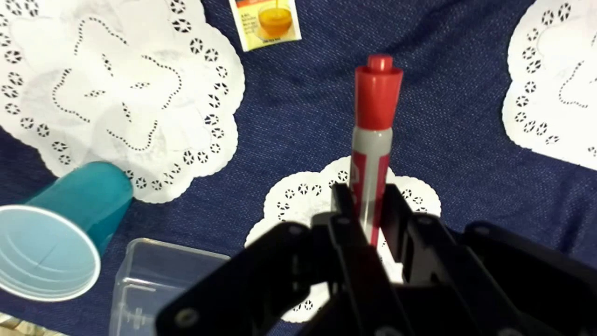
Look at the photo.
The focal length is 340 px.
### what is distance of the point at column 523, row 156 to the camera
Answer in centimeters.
38 cm

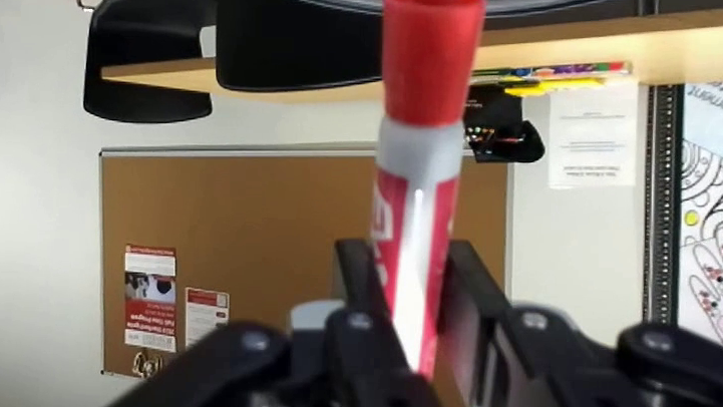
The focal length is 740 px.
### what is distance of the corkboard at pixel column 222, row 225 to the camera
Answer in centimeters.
289 cm

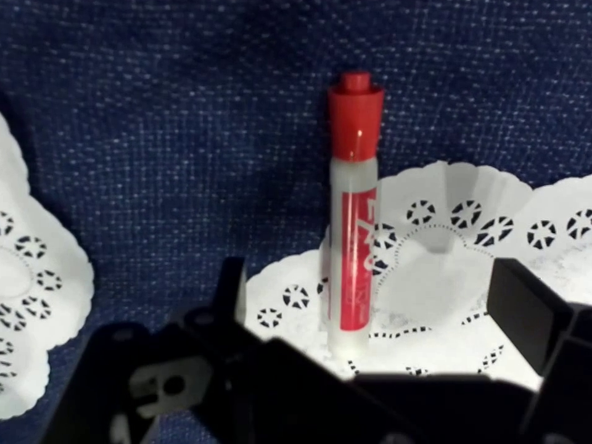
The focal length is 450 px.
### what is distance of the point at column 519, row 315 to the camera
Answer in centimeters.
14 cm

